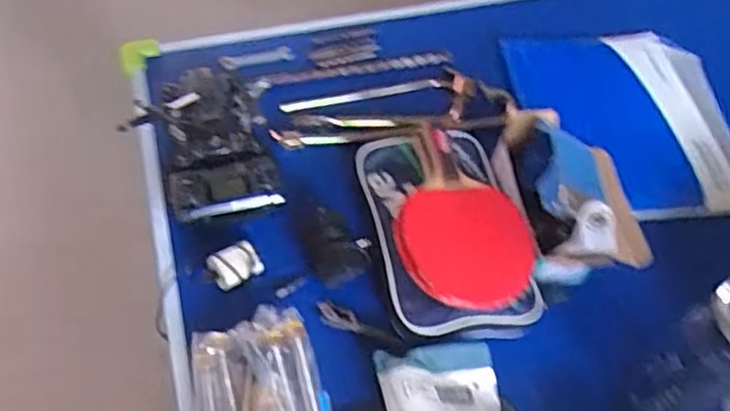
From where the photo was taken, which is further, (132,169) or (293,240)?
(132,169)

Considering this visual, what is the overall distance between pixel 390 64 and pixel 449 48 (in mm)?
121

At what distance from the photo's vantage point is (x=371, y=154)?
0.889m

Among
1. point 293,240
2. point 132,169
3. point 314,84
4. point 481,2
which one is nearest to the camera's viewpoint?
point 293,240

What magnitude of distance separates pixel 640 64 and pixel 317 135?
0.492 metres

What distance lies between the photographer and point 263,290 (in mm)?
801

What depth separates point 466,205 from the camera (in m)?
0.795

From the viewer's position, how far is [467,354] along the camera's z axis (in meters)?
0.752

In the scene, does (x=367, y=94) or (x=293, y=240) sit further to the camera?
(x=367, y=94)

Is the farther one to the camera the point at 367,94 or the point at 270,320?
the point at 367,94

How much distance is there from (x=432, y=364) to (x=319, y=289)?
6.03 inches

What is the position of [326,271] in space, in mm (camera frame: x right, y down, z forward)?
(-46, 77, 805)

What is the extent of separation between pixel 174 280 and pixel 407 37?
0.529 m

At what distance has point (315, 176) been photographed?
0.883 metres

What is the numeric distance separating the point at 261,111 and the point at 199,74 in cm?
12.4

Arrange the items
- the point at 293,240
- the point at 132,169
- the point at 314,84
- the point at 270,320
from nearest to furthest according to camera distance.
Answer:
the point at 270,320 → the point at 293,240 → the point at 314,84 → the point at 132,169

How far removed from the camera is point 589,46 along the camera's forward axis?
1.047 metres

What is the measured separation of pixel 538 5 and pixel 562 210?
17.14 inches

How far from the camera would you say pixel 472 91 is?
0.958 meters

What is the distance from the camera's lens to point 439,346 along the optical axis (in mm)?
753

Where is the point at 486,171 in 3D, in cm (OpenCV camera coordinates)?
(15.4, -4.4, 88.8)

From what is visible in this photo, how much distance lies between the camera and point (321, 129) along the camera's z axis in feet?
3.026

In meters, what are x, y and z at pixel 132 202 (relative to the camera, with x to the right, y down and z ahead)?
(-0.647, -0.008, 1.848)
